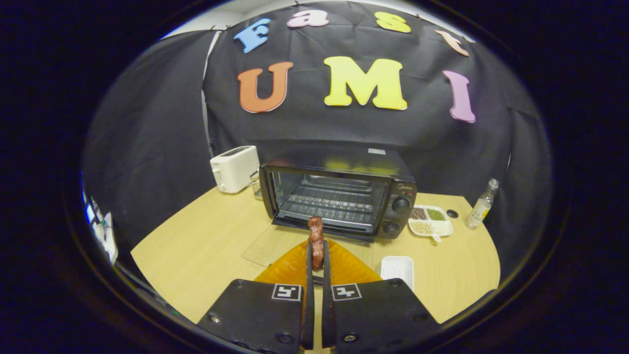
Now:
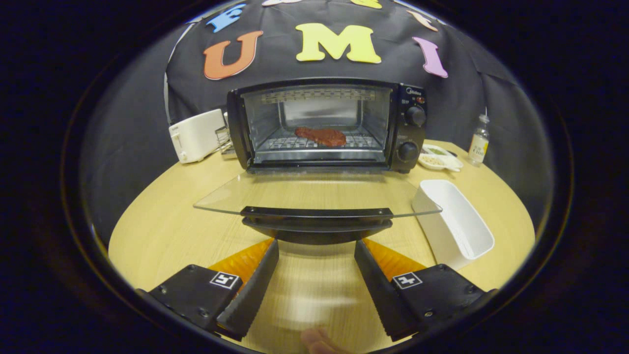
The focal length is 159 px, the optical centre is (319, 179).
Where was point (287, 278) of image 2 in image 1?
hidden
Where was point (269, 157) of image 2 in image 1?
[289, 214]
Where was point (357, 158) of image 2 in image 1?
[352, 227]
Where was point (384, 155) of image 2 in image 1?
[372, 228]
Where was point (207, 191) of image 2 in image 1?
[241, 228]
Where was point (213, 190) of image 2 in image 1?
[246, 228]
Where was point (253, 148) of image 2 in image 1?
[278, 206]
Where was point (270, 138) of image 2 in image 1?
[293, 194]
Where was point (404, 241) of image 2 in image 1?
hidden
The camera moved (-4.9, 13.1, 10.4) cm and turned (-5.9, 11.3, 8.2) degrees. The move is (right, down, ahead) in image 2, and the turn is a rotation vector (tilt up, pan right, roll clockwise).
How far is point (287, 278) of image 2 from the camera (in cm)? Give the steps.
Same point in image 1: hidden, so can't triangulate
Depth by eye ≈ 12.8 cm
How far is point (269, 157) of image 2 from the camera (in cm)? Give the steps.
Same point in image 1: (289, 214)
Lens distortion: too large to triangulate
Depth by eye ≈ 29.1 cm
